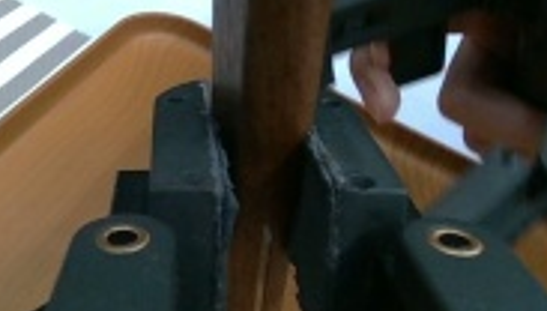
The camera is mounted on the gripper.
<question>Point (x=4, y=34) from point (x=387, y=294), distance? In cm, please.</question>
<answer>29.7 centimeters</answer>
<question>Let me know the depth of point (x=488, y=198). In cm, please.</question>
<answer>14.6 centimeters</answer>
<question>What's the as-the-crow-flies distance from point (x=488, y=198) to point (x=285, y=43)? In cm, please.</question>
<answer>8.1 centimeters</answer>
<question>Could you estimate how far point (x=4, y=34) is from the camera? In cm, please.</question>
<answer>32.2 centimeters</answer>
